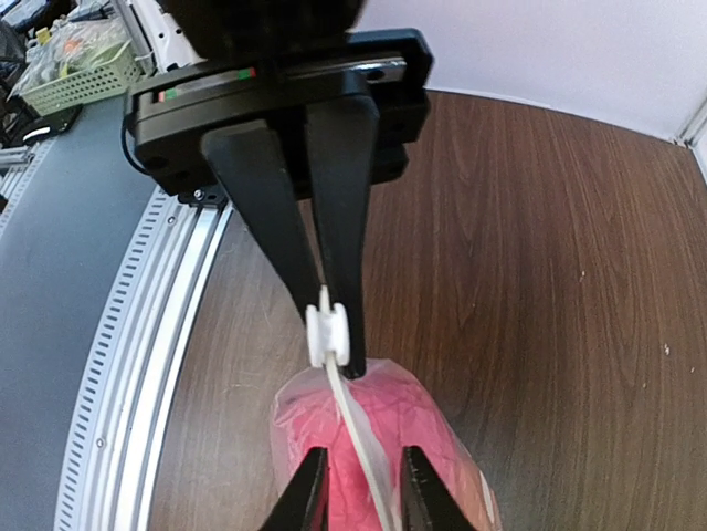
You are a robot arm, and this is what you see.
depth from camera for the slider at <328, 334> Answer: The camera is 0.097 metres from the slider at <328, 334>.
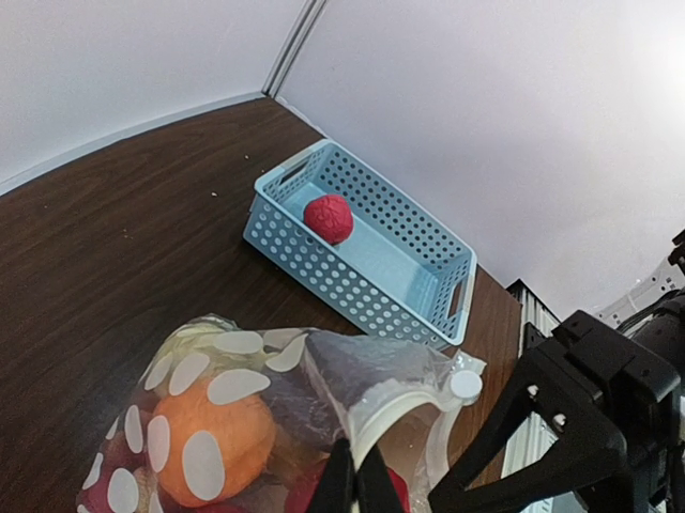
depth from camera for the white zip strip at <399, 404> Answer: The camera is 0.092 metres from the white zip strip at <399, 404>.
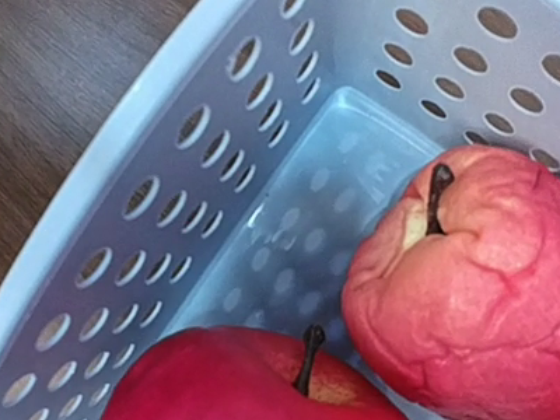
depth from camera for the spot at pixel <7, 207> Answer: The camera is 0.155 metres from the spot at pixel <7, 207>.
